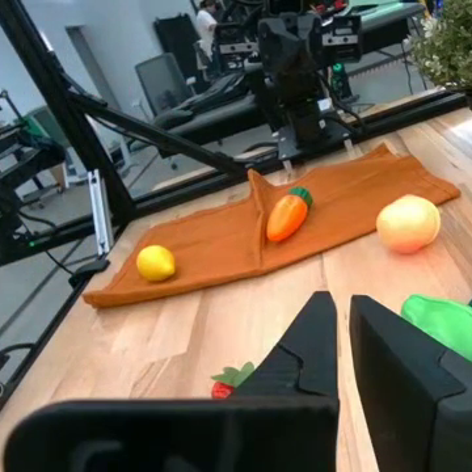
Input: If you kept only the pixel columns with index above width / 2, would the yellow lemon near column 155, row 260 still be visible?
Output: no
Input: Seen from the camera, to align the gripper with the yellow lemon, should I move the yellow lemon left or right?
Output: right
